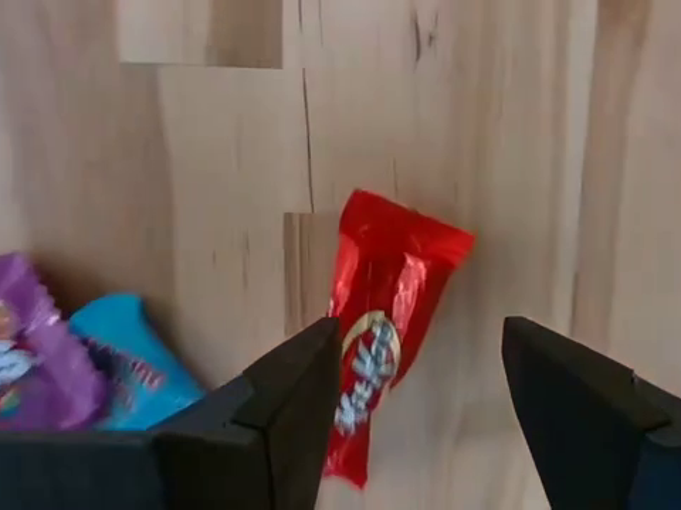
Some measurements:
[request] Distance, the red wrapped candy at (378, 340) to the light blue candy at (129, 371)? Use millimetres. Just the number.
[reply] 74
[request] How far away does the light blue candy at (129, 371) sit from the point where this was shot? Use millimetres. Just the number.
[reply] 141
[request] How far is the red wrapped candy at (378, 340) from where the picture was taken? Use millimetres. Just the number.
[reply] 130
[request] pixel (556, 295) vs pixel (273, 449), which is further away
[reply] pixel (556, 295)
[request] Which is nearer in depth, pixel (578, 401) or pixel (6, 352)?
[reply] pixel (578, 401)
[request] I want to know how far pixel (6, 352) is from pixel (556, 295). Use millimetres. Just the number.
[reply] 165
